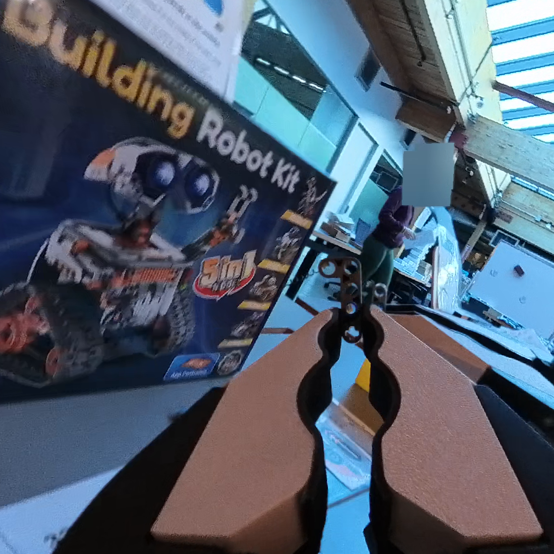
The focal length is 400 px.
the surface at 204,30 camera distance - 16.5 inches
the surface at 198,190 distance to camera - 11.5 inches
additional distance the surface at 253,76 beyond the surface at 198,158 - 191.3 inches
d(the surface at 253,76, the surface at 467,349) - 213.8 inches
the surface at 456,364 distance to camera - 7.1 inches
